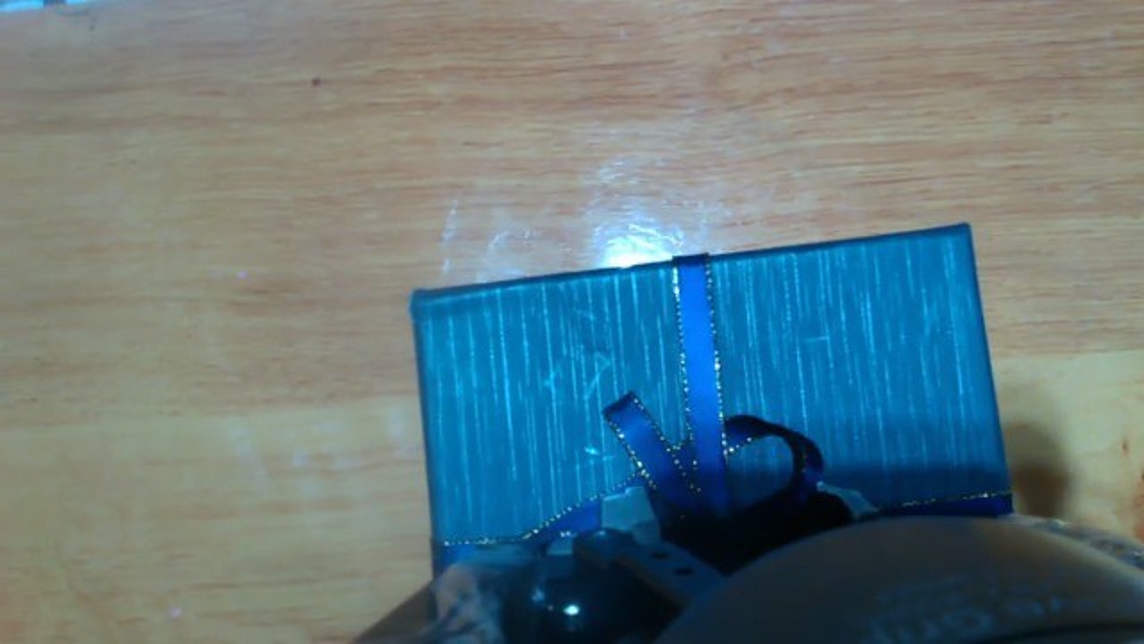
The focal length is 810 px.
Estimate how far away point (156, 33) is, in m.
0.315
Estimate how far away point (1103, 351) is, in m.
0.276
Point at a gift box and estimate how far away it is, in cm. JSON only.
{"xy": [819, 337], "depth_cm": 20.9}
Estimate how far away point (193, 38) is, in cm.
31.3
